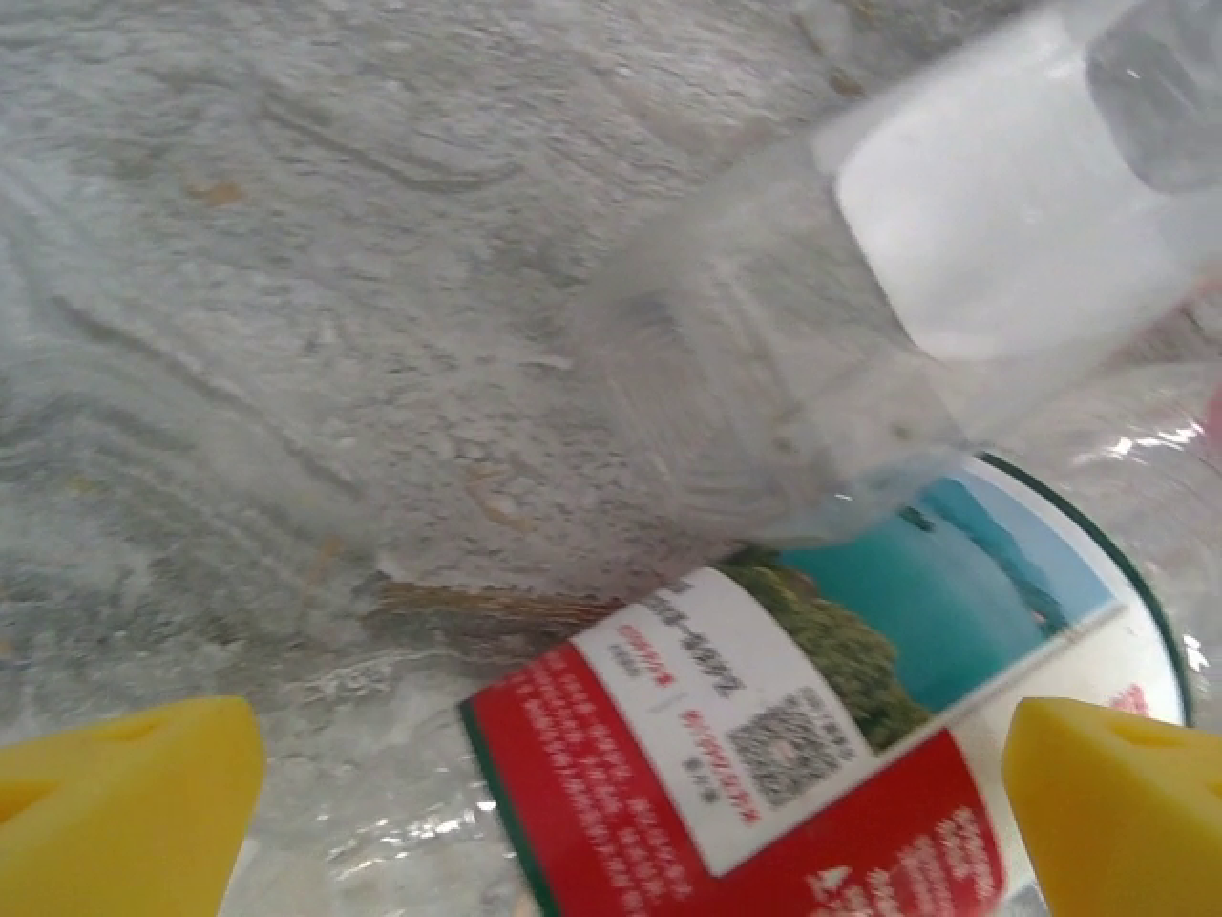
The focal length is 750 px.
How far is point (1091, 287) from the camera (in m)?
0.181
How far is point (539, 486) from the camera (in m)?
0.144
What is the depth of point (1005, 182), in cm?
17.6
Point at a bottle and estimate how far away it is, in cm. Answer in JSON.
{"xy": [854, 310], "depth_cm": 16.3}
